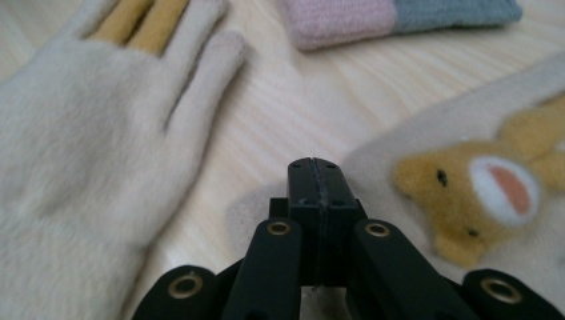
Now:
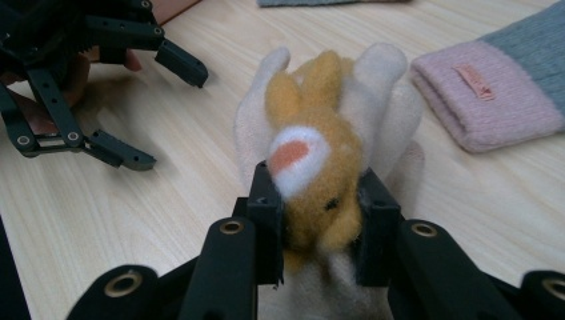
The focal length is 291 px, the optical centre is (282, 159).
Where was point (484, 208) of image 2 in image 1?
[302, 110]
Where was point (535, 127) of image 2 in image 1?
[364, 20]
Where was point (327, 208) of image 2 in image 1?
moved
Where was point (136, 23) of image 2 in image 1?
moved
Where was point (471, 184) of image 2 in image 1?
[296, 85]
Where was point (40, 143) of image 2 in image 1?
moved
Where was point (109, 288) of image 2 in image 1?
on the gripper
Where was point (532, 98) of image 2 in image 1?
out of view
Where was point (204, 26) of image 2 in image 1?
out of view
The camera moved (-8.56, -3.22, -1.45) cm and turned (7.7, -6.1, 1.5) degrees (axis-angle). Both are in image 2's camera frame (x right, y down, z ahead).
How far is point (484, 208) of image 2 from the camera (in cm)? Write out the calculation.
Match in image 1: (302, 110)
Lens distortion: small
Without the rotation = (302, 110) rotated by (-7.7, 6.1, -1.5) degrees = (332, 148)
Parallax in x = 332 − 484 = -152 px
Pixels from centre = 332 − 282 = 50 px
Depth = (focal length × move right − pixels from centre × move ahead) / parallax = (291 × (-8.56) − 50 × (-1.45)) / (-152) = (-2490.96 − (-72.5)) / (-152) = -2418.46 / (-152) = 15.9 cm
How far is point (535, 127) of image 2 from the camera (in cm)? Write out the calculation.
Match in image 1: (364, 20)
Lens distortion: small
Without the rotation = (364, 20) rotated by (-7.7, 6.1, -1.5) degrees = (390, 59)
Parallax in x = 390 − 535 = -145 px
Pixels from centre = 390 − 282 = 108 px
Depth = (focal length × move right − pixels from centre × move ahead) / parallax = (291 × (-8.56) − 108 × (-1.45)) / (-145) = (-2490.96 − (-156.6)) / (-145) = -2334.36 / (-145) = 16.1 cm
